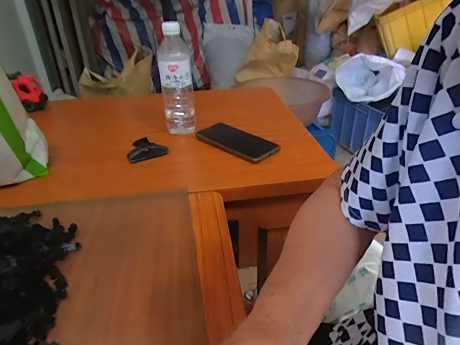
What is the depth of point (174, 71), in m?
0.64
